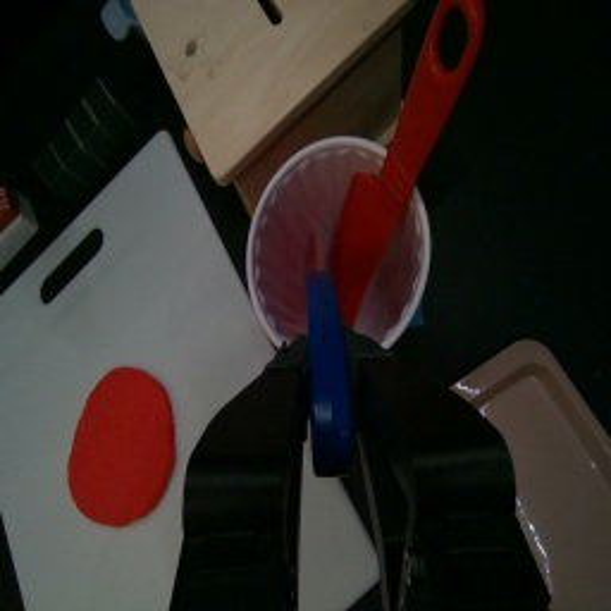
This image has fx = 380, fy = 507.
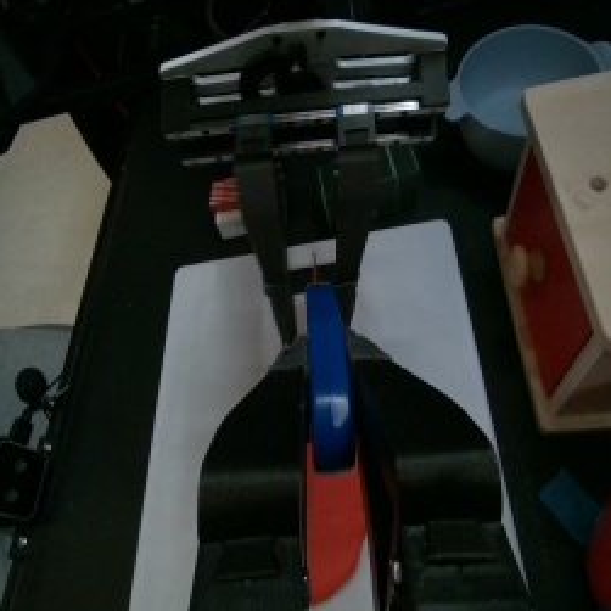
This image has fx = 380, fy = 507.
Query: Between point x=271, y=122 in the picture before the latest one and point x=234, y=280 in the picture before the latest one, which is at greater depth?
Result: point x=234, y=280 in the picture before the latest one
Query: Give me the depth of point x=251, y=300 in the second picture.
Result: 40.2 cm
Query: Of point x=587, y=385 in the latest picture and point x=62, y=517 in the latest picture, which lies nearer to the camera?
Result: point x=587, y=385 in the latest picture
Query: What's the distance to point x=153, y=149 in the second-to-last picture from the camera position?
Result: 41.0 cm
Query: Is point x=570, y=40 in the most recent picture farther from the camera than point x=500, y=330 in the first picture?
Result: yes
